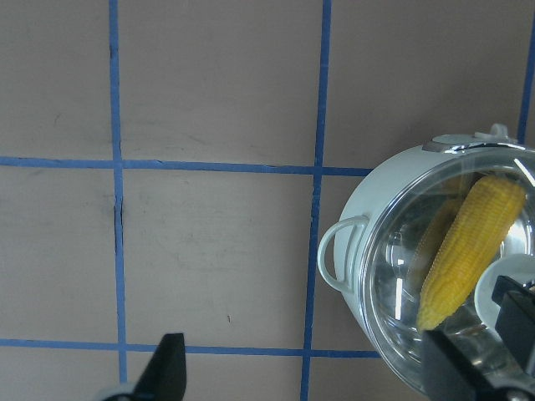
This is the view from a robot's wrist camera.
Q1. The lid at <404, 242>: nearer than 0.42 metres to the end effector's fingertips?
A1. Yep

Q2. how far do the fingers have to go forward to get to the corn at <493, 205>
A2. 22.4 centimetres

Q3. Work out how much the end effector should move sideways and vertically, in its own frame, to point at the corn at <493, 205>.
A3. 20.8 centimetres right, 3.1 centimetres up

